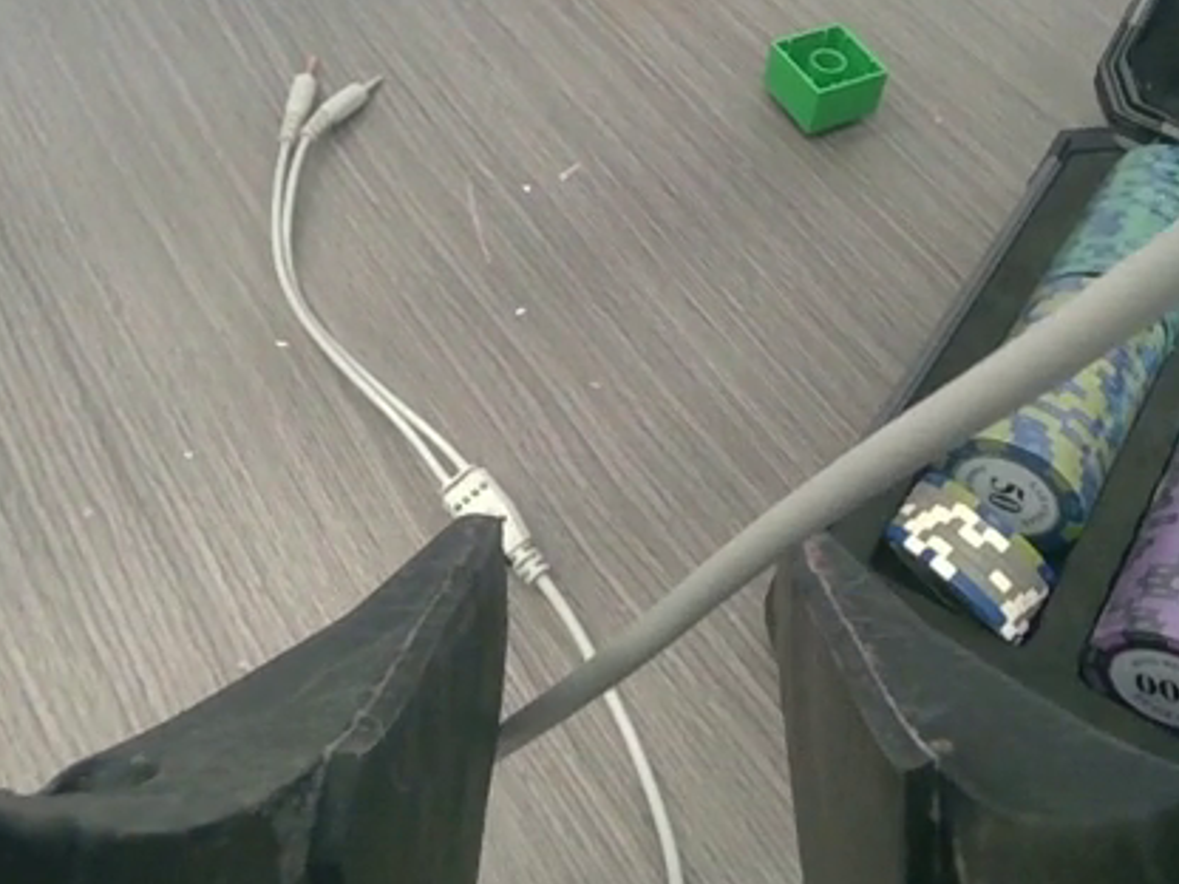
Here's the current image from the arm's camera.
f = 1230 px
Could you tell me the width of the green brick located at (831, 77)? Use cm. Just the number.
4.2

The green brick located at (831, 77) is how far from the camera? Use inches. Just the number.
17.4

